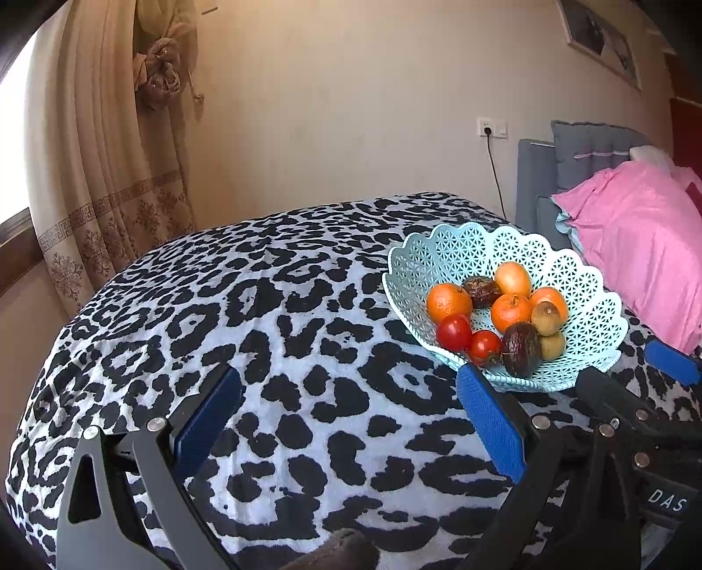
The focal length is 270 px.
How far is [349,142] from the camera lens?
1.075m

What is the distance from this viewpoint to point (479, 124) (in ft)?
3.351

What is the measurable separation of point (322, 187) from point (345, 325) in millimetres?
1062

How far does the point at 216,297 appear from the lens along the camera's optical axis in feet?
0.946

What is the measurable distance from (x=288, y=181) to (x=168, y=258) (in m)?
0.852

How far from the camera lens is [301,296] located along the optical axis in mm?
283

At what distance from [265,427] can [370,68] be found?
4.281 feet

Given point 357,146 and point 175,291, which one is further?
point 357,146

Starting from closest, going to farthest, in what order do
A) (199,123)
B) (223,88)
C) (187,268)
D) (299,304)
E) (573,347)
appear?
(573,347), (299,304), (187,268), (223,88), (199,123)

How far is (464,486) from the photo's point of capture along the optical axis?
4.44 inches

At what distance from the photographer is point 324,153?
1.096m

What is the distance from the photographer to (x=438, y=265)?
0.265 meters

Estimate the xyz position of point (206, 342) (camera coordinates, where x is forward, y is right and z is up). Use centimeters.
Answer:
(23.4, -13.8, -5.2)

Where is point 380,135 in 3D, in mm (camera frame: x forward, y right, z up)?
(1063, 147, 687)

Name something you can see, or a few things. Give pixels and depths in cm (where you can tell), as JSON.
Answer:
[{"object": "leopard-print blanket", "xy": [272, 307], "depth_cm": 27.0}, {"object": "window", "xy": [12, 131]}]

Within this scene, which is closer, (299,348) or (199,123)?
(299,348)

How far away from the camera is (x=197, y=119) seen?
3.107 ft

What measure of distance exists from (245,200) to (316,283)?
1076 millimetres
